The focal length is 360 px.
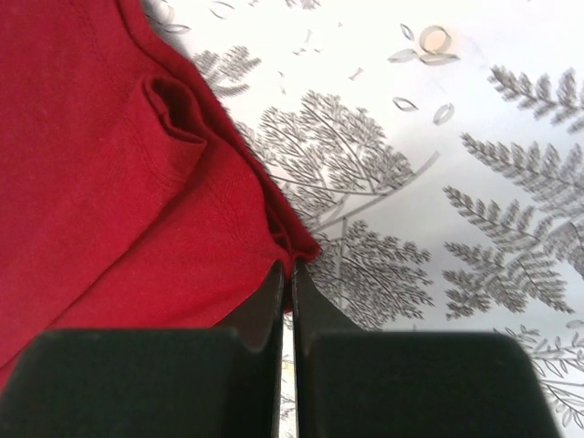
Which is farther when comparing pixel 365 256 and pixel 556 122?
pixel 365 256

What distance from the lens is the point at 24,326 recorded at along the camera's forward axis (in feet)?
0.763

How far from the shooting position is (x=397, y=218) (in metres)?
0.131

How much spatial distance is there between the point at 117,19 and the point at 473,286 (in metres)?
0.166

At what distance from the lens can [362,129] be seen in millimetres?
122

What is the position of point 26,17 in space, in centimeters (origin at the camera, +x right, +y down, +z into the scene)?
(-10.9, -8.4, 14.5)

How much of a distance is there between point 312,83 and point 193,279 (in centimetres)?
10.2

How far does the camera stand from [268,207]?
0.470 ft

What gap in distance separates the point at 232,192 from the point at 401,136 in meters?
0.068

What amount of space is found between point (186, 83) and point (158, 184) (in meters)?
0.042

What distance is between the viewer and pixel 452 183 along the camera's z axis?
0.119 m

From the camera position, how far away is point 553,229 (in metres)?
0.114

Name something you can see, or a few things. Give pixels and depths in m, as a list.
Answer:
- red cloth [109, 182]: 0.162 m

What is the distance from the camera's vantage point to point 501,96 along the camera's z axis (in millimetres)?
104

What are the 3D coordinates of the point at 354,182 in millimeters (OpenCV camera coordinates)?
(23, -15, 131)

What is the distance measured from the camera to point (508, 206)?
116 millimetres

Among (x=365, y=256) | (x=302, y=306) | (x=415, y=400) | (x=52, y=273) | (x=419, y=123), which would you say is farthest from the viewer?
(x=52, y=273)

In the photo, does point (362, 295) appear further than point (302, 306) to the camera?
Yes
